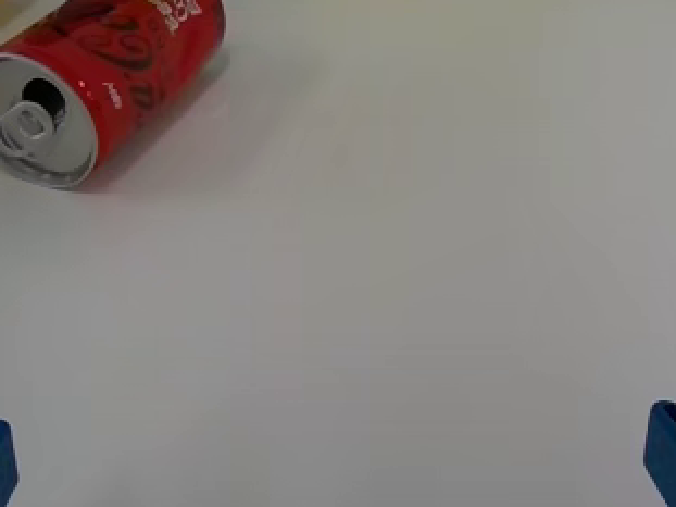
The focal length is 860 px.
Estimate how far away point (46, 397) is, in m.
0.235
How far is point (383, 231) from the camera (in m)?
0.297
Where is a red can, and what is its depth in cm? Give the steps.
Position in the image: (74, 88)
Edge pixels: (56, 12), (149, 121)
Size in the image = √((149 − 56)² + (121 − 12)²) = 143 px
Real size ≈ 5.1 cm
Distance = focal length × real size / size in the image = 860 × 5.1 / 143 = 30.7 cm
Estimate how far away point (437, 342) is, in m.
0.257
